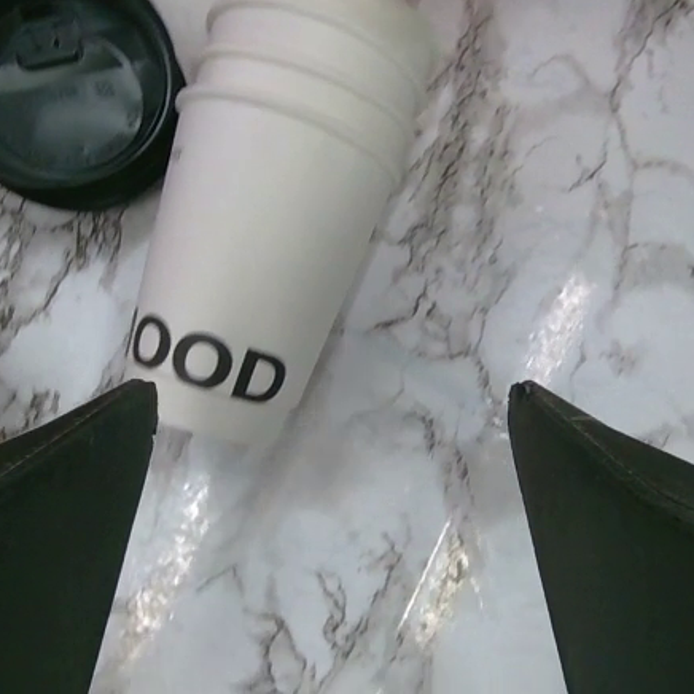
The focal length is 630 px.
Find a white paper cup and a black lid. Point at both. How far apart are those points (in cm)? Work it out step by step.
White paper cup: pixel (274, 193), depth: about 20.1 cm
Black lid: pixel (51, 80), depth: about 24.3 cm
Gap in the image plane: about 10.8 cm
Depth gap = 24.3 - 20.1 = 4.2 cm
Straight-line distance = sqrt(gap in the image plane^2 + depth gap^2) = sqrt(10.8^2 + 4.2^2) = 11.6 cm
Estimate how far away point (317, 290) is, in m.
0.215
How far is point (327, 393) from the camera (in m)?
0.271
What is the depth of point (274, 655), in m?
0.254
